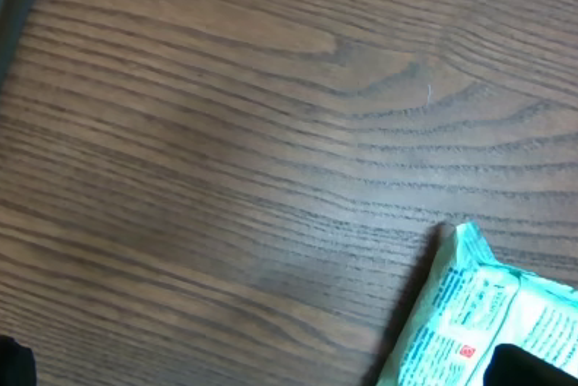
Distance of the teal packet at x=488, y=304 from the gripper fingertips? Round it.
13 cm
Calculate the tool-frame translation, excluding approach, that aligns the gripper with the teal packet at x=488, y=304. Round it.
9 cm to the right and 5 cm down
